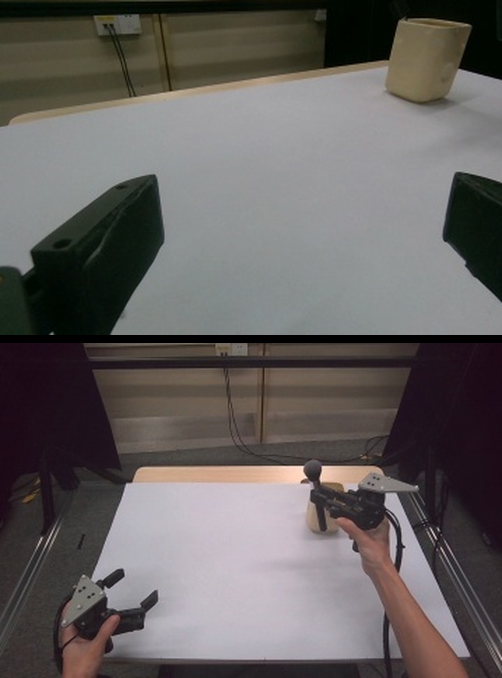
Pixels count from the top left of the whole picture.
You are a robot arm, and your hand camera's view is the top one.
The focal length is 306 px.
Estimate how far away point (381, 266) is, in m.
0.203
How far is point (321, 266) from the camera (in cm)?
20.2
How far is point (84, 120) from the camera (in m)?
0.380
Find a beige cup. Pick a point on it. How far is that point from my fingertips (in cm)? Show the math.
Where the fingertips would meet: at (299, 186), depth ~ 11.4 cm
Beige cup: at (427, 58), depth ~ 42.5 cm
Ahead = object depth - fingertip depth = 42.5 - 11.4 = 31.1 cm
Right of the fingertips ~ 20.5 cm
Down from the fingertips ~ -15.9 cm
Total distance = sqrt(ahead**2 + right**2 + down**2) = sqrt(31.1**2 + 20.5**2 + (-15.9)**2) = 40.5 cm
